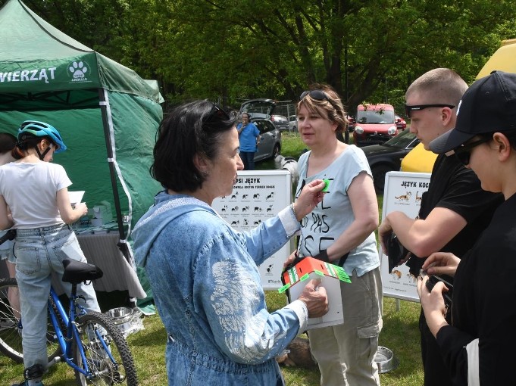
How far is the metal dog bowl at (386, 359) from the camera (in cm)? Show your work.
Edges: (384, 346), (384, 373)
Actual span ≈ 22.9 cm
Span in pixels = 373 - 346 = 27 px
Focal length ≈ 450 px
Distance from the camera = focal length · actual span / span in pixels = 450 · 22.9 / 27 = 381.7 cm
